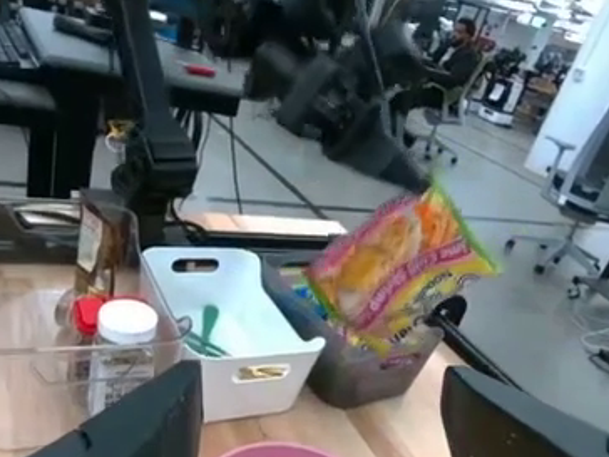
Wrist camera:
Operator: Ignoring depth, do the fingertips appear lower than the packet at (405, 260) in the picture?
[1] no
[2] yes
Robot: [2]
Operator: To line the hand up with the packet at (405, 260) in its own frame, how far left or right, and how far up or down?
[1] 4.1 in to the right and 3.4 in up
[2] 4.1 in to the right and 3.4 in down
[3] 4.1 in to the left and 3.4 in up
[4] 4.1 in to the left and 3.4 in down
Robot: [2]
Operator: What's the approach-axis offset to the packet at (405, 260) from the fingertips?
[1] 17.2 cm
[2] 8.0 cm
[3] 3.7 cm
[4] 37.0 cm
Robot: [4]
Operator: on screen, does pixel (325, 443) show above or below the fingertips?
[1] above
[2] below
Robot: [2]
